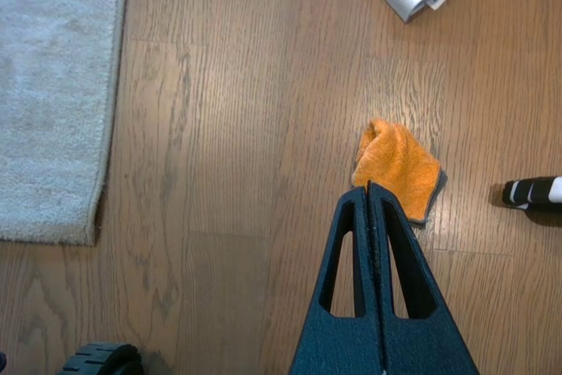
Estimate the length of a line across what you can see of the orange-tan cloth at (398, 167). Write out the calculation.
True size ≈ 13.3 cm
Edge pixels: (360, 144), (435, 190)
Size in pixels = √((435 - 360)² + (190 - 144)²) = 88 px
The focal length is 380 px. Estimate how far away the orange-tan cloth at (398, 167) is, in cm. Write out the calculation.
Depth = focal length · true size / size in pixels = 380 · 13.3 / 88 = 57.4 cm
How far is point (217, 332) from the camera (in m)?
0.58
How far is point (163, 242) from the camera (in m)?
0.59
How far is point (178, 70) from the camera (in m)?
0.60
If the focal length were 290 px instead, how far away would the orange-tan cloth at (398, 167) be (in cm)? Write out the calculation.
Depth = focal length · true size / size in pixels = 290 · 13.3 / 88 = 43.8 cm
